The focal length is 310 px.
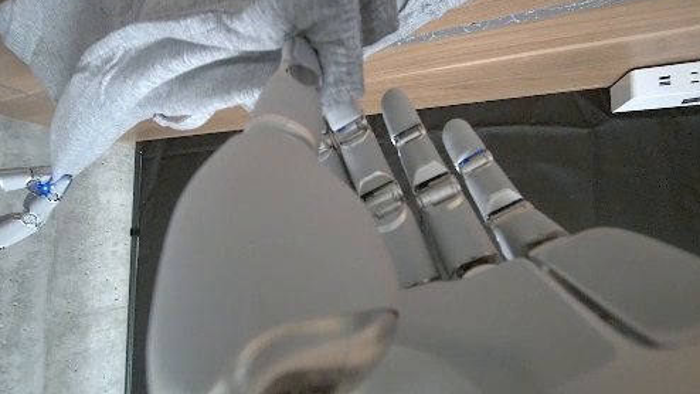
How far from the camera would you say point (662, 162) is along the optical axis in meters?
0.576

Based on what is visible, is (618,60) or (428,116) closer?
(618,60)

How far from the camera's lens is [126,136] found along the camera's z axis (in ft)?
3.070

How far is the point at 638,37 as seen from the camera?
46.1cm

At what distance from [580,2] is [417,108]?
344 millimetres

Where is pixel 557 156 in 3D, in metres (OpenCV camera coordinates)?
(0.388, -0.069, 0.623)

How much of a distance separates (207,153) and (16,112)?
0.462 meters

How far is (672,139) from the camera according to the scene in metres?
0.576

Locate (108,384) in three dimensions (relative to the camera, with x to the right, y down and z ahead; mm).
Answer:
(-781, 557, 939)

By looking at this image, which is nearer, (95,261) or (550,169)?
(550,169)

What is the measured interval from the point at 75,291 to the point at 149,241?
0.245 meters

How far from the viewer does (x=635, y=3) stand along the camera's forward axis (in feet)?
1.298

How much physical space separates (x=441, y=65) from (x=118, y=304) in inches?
45.28

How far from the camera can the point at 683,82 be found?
522mm

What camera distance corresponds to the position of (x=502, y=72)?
0.559 metres

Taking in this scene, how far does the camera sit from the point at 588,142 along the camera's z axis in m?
0.611

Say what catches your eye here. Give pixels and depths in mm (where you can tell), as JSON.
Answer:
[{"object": "shorts", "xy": [217, 46]}, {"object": "power strip", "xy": [686, 81], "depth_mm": 521}]

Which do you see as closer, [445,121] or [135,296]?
[445,121]
